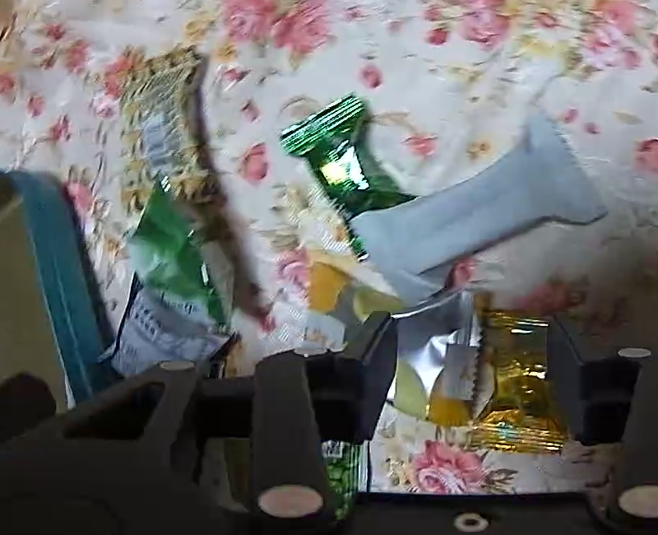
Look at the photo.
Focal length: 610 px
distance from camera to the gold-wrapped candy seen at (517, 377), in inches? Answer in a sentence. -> The z-distance from the camera to the gold-wrapped candy seen at (517, 377) is 8.1 inches.
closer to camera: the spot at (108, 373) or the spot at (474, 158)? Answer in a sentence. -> Between the spot at (108, 373) and the spot at (474, 158), the one that comes first in depth is the spot at (474, 158).
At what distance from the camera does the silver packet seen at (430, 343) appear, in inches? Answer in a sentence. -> From where the picture was taken, the silver packet seen at (430, 343) is about 8.1 inches away.
